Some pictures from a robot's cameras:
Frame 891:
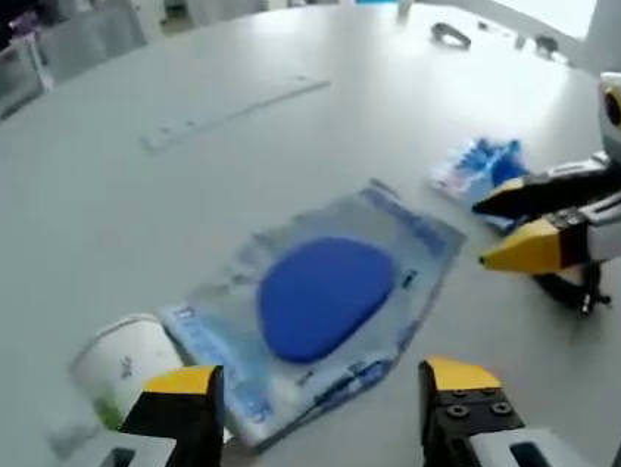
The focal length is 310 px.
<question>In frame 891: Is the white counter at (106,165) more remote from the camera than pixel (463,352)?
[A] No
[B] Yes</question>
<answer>[B]</answer>
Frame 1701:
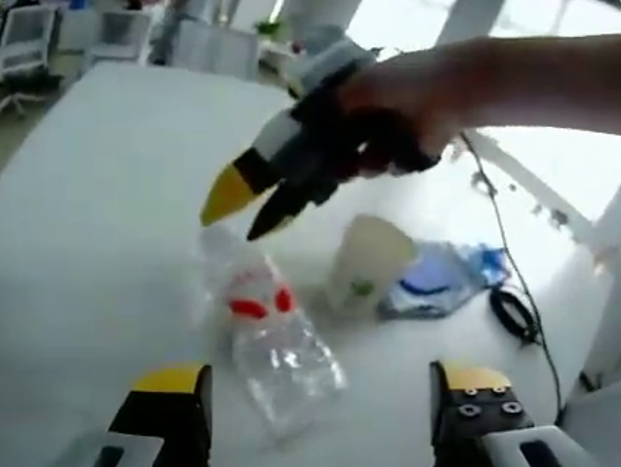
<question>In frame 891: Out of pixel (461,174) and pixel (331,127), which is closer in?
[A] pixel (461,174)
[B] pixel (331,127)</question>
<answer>[A]</answer>
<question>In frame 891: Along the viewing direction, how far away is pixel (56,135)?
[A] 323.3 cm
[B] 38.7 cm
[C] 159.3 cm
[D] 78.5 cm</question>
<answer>[B]</answer>
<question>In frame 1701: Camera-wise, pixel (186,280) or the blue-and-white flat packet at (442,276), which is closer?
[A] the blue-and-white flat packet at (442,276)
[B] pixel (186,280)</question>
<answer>[B]</answer>
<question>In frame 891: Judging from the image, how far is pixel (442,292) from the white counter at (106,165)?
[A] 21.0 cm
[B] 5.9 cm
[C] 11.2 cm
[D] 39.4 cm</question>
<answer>[D]</answer>
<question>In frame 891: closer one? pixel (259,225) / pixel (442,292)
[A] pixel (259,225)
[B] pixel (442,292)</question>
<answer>[B]</answer>
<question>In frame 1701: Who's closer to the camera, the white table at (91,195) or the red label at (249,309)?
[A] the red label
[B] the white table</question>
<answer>[A]</answer>
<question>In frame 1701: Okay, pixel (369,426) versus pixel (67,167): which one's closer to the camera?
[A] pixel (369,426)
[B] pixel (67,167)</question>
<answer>[A]</answer>
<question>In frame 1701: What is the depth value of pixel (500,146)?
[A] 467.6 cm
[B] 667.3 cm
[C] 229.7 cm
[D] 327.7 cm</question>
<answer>[C]</answer>
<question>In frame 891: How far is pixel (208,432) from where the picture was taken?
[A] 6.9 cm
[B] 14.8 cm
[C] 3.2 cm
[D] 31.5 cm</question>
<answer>[A]</answer>
